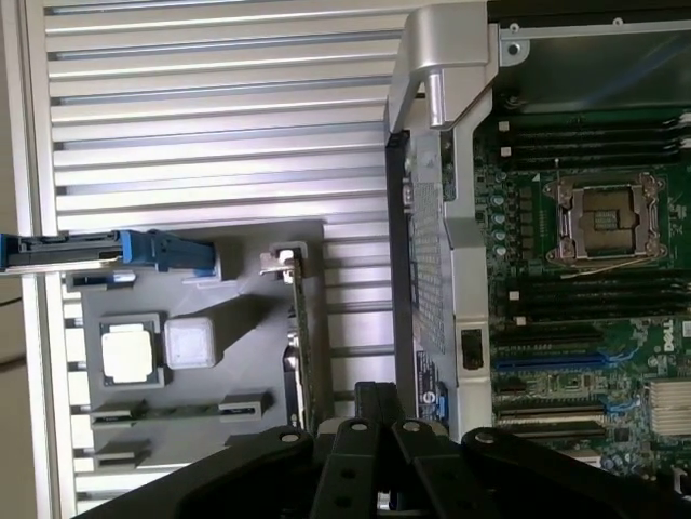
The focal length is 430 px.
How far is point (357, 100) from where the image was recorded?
1.221ft

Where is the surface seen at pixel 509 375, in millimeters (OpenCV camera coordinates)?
(136, 93, 354)

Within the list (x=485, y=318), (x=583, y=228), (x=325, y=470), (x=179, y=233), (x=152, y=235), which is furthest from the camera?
(x=179, y=233)

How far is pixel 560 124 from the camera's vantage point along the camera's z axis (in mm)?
348

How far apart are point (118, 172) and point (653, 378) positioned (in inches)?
19.48

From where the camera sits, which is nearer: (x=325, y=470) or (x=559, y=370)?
(x=325, y=470)

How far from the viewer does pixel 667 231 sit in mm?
350

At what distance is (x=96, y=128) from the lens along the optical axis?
37.8cm

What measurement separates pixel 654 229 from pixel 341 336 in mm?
275

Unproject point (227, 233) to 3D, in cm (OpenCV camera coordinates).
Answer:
(-10.2, -2.7, 36.8)

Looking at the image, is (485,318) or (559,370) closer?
(485,318)

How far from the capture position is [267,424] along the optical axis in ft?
1.222

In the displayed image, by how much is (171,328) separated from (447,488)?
0.626 feet

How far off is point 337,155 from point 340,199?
0.039 metres

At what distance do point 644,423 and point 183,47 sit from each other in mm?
513

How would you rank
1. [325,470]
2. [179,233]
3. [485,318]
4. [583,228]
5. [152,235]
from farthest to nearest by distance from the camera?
[179,233]
[583,228]
[152,235]
[485,318]
[325,470]

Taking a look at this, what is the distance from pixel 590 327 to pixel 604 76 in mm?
194

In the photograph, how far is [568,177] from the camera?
0.349 meters

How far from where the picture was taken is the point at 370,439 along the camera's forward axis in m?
0.106

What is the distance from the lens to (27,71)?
0.382m

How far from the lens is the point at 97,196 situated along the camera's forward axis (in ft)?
1.243

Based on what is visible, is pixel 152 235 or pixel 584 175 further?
pixel 584 175

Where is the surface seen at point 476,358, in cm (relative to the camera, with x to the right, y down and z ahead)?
(6.3, 4.6, 20.7)
